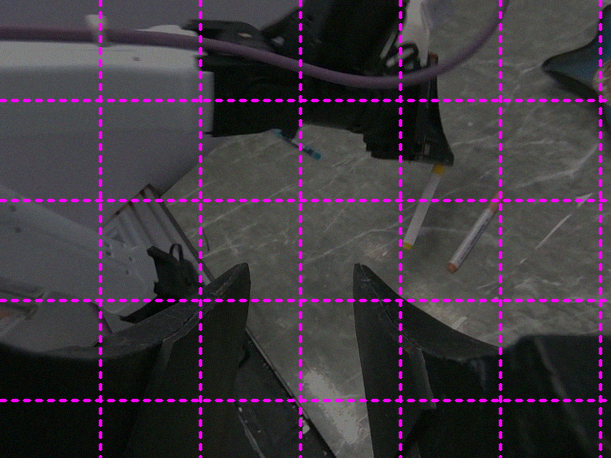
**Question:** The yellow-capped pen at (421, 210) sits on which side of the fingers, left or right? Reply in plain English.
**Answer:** For alignment with the yellow-capped pen at (421, 210), the direction of travel is right.

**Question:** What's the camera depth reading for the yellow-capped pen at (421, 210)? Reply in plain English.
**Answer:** The camera is separated from the yellow-capped pen at (421, 210) by 43.6 centimeters.

